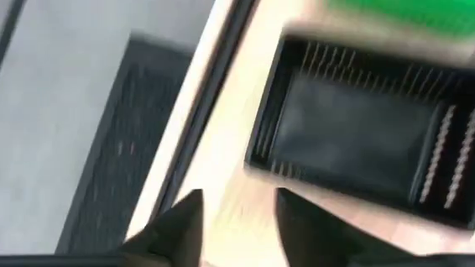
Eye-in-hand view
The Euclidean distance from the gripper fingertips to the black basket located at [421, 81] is 0.216 metres.
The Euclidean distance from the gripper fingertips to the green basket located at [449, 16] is 0.259 metres.
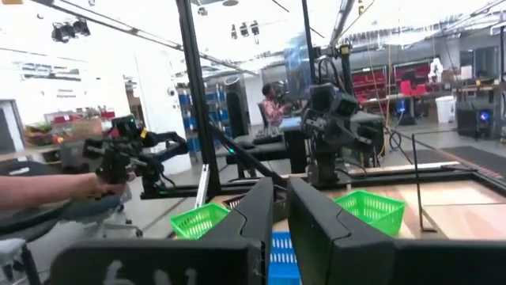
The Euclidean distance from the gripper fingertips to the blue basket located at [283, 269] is 0.348 metres.
